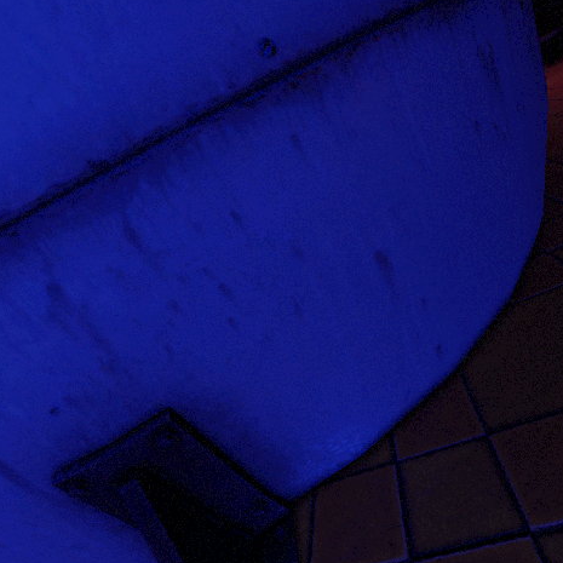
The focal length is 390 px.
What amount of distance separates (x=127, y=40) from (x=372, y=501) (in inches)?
78.6

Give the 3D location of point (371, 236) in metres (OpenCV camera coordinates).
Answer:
(0.35, -0.17, 1.46)

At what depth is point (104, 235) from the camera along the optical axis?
1.18 metres

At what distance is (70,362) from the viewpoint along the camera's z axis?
4.22ft

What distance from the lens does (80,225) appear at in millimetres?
1159

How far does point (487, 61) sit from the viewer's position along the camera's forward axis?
1652 millimetres

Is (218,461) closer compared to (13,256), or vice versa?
(13,256)

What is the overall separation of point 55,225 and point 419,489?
68.5 inches

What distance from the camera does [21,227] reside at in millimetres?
1128

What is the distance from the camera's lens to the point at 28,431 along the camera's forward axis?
1368 millimetres

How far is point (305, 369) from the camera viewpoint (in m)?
1.54

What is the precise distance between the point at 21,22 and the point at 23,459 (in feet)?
4.49

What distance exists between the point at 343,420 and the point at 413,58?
153 cm

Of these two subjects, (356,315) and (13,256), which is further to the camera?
(356,315)

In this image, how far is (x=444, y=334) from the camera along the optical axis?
1901 millimetres

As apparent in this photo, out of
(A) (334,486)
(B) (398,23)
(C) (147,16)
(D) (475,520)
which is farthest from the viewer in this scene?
(A) (334,486)

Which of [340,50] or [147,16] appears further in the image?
[340,50]

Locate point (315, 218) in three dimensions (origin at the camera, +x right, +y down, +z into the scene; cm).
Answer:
(12, -22, 136)

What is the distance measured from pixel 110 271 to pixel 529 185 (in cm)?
227

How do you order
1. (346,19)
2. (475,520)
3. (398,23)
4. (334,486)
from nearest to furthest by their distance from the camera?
1. (346,19)
2. (398,23)
3. (475,520)
4. (334,486)

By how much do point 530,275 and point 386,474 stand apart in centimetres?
166

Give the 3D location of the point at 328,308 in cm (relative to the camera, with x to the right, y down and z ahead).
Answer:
(18, 10, 147)

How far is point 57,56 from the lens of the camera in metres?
1.06
